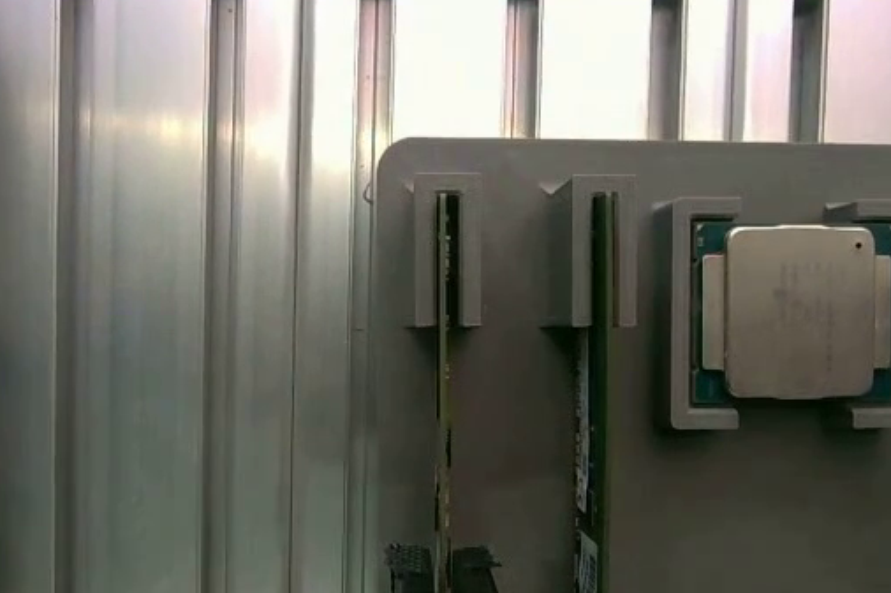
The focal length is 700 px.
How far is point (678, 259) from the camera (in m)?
0.173
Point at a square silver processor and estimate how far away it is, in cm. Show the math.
Position in the image: (798, 324)
Edge pixels: (800, 226), (800, 398)
Span in the image = 398 - 226 = 172 px
True span ~ 4.3 cm
Distance = focal length * true span / span in the image = 700 * 4.3 / 172 = 17.5 cm
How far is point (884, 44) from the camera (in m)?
0.191
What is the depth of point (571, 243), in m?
0.162
